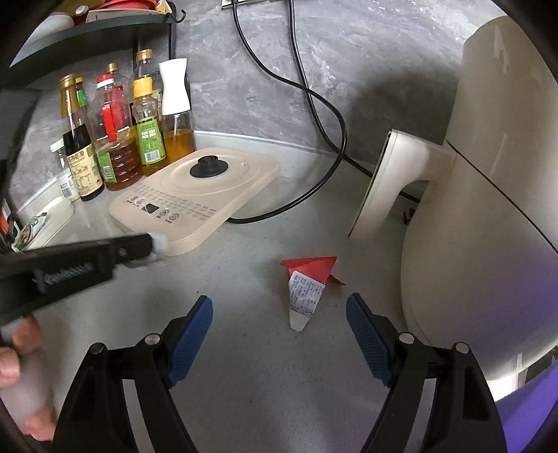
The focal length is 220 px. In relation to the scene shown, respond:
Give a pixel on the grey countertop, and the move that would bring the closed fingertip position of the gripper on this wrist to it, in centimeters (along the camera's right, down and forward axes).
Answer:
(265, 366), offset (-1.0, 5.2, 0.1)

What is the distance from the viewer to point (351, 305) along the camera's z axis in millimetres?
102

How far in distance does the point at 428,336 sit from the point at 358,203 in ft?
0.683

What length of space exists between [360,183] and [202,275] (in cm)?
23.7

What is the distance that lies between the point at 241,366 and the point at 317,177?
0.270 metres

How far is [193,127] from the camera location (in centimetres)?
32.8

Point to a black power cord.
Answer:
[325,138]

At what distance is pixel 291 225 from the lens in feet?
0.797

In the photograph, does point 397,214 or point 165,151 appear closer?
point 397,214

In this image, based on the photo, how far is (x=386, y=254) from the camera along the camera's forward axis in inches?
8.39

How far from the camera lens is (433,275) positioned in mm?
119

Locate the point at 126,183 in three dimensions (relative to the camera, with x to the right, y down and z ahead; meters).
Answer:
(-0.272, -0.100, 0.304)

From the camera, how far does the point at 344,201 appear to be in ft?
0.944

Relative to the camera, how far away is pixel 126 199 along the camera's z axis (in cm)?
23.0

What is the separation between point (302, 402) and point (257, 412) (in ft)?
0.100

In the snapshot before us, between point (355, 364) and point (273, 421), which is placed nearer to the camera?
point (273, 421)

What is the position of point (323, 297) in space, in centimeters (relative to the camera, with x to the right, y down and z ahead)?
(3.8, 5.0, 17.4)

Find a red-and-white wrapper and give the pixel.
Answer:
(307, 286)

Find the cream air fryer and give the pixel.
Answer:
(488, 209)

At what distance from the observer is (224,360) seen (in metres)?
0.131

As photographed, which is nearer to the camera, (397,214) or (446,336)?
(446,336)
